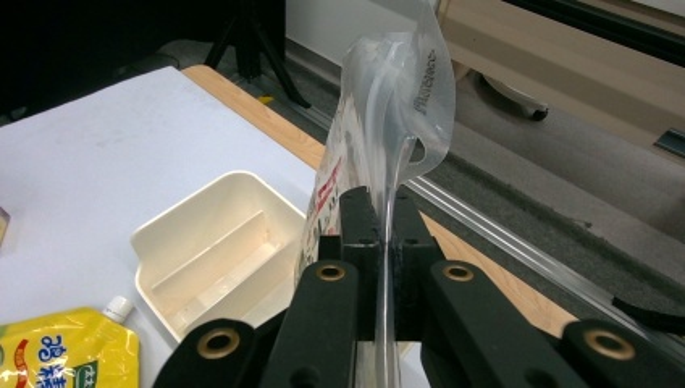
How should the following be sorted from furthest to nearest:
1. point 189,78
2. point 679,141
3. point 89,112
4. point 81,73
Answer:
point 81,73 → point 679,141 → point 189,78 → point 89,112

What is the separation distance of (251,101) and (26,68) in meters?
1.18

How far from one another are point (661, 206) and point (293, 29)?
5.705 ft

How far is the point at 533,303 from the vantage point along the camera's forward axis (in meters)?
0.41

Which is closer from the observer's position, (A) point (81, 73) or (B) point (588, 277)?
(B) point (588, 277)

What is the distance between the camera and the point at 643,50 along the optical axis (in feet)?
2.28

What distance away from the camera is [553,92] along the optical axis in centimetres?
115.7

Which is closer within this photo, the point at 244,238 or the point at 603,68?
the point at 244,238

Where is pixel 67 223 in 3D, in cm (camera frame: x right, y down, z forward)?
(-31.5, 3.5, 40.0)

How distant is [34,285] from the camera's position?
1.157 feet

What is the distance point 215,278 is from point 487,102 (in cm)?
167.6

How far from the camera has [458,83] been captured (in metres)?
1.79

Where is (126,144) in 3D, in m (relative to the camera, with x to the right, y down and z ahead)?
(-0.300, -0.068, 0.489)

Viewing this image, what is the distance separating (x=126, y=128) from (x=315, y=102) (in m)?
1.16

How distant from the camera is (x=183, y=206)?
32.5cm

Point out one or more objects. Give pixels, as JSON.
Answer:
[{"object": "thin film", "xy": [386, 160]}]

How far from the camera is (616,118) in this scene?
1.08m

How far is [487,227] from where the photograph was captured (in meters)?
1.21
